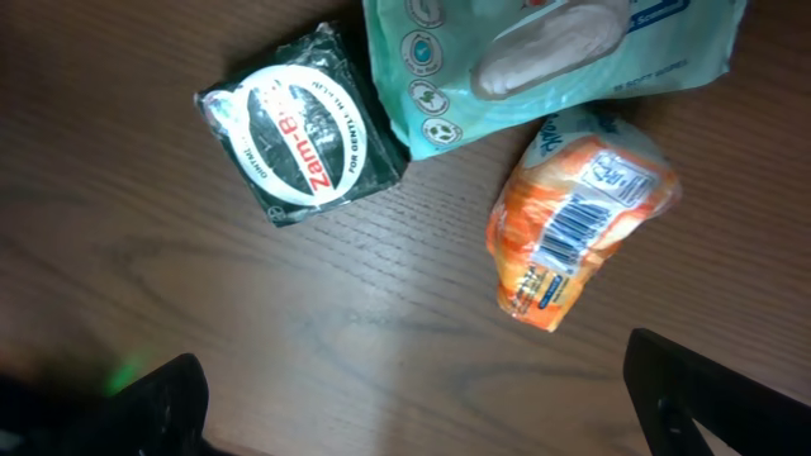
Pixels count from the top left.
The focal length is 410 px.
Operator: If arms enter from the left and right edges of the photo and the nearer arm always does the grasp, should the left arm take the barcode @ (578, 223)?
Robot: no
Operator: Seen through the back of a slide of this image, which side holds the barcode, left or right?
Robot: left
